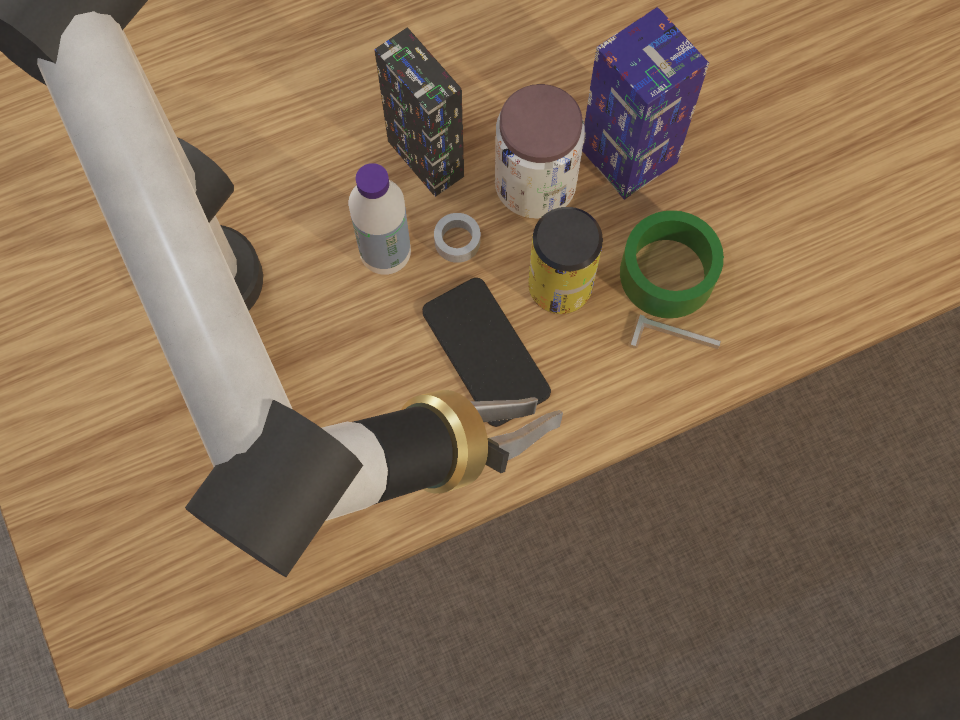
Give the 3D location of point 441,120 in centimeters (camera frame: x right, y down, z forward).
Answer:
(-3.6, -22.6, 118.0)

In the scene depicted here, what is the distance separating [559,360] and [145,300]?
1.827ft

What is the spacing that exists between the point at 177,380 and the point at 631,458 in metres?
1.469

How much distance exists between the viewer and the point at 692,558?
6.949 feet

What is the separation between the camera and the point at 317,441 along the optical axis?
758mm

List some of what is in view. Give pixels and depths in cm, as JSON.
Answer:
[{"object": "jar", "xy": [538, 150], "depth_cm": 118.2}, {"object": "phone", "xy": [484, 346], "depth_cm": 125.5}]

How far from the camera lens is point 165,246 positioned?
0.778 meters

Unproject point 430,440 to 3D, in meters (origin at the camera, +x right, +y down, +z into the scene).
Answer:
(-0.034, 0.055, 0.851)

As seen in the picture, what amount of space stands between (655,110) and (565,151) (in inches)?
3.66

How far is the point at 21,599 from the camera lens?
2.098m

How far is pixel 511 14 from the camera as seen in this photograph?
138.8cm

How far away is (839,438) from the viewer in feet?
7.166

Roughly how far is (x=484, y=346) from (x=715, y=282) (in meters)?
0.238

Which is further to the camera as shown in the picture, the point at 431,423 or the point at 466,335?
the point at 466,335

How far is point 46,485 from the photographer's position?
1219mm

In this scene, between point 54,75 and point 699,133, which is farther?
point 699,133

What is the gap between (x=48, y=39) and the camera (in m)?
0.793

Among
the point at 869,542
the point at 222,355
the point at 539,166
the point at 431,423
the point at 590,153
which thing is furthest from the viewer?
the point at 869,542
